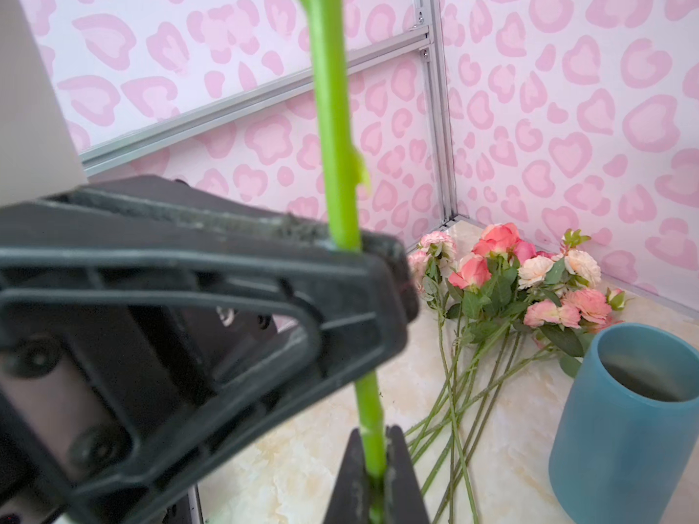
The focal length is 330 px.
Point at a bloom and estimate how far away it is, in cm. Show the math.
Position in the image: (474, 272)
Edge pixels: (461, 288), (484, 258)
Apparent size = √((484 - 461)² + (288 - 258)²) = 38 px
True size ≈ 6.4 cm
Depth = focal length × true size / apparent size = 330 × 6.4 / 38 = 55.6 cm
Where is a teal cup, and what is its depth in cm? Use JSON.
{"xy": [660, 415], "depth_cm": 21.5}
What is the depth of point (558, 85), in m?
0.535
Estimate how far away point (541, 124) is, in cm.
58.6
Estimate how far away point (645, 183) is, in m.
0.495
